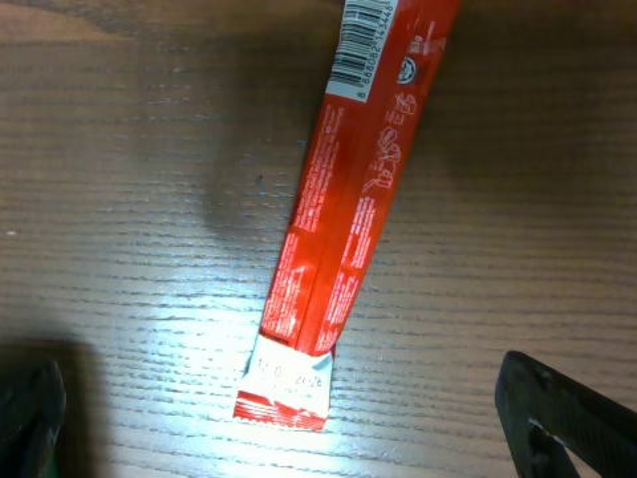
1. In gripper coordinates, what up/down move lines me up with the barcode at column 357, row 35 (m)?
Up: 0.073 m.
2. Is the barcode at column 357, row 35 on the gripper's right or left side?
Right.
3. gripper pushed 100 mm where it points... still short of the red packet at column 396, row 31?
No.
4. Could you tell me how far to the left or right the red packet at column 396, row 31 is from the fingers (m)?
Right: 0.037 m.
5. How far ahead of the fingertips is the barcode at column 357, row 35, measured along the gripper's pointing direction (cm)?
7.2 cm.
